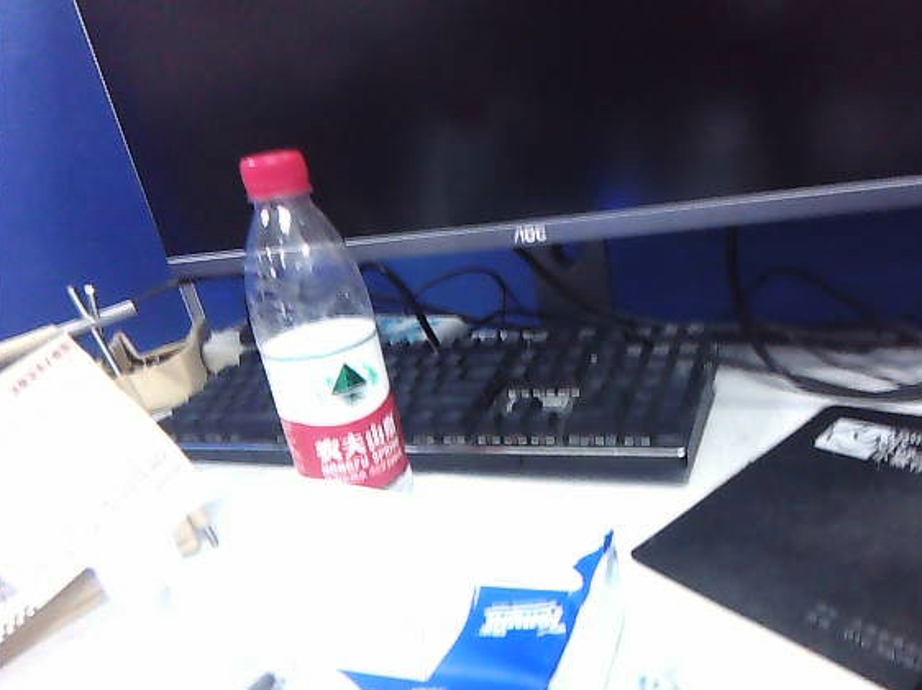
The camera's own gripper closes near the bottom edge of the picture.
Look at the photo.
Report fingertip-to-box at (506, 656) range. I need it in centimeters.
About 17.9 cm
